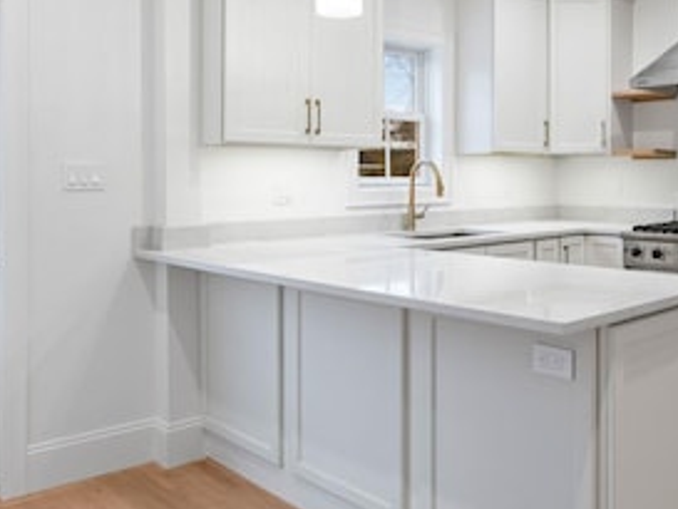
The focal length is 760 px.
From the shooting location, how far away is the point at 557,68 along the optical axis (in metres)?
4.83

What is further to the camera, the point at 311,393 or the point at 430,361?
the point at 311,393

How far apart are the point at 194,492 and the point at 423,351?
4.50 ft

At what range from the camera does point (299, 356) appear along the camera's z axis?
2936 millimetres

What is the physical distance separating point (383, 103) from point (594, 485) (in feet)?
9.21

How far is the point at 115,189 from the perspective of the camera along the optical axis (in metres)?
3.44

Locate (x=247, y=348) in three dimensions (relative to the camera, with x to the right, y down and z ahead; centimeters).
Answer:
(-36, 38, 329)

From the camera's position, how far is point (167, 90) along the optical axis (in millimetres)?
3395

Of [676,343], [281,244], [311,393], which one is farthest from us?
[281,244]

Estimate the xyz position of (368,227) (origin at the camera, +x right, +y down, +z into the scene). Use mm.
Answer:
(191, -170, 4406)

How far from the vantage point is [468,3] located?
15.5 feet

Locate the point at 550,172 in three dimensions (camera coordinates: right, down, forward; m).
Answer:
(1.59, -0.62, 5.49)

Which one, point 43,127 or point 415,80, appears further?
point 415,80

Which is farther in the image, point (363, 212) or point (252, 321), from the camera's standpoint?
point (363, 212)

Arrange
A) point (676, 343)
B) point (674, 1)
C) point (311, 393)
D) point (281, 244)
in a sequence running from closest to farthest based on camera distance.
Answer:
point (676, 343) < point (311, 393) < point (281, 244) < point (674, 1)

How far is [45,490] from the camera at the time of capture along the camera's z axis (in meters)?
3.34

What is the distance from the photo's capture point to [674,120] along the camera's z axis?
15.6 ft

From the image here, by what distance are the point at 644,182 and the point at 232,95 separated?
9.83ft

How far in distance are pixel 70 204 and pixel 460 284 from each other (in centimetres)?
179

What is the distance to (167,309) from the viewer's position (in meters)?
3.56

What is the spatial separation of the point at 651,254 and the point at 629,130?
115cm

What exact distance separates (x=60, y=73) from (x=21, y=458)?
1.56 metres

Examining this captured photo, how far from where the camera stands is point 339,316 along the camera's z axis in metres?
2.72
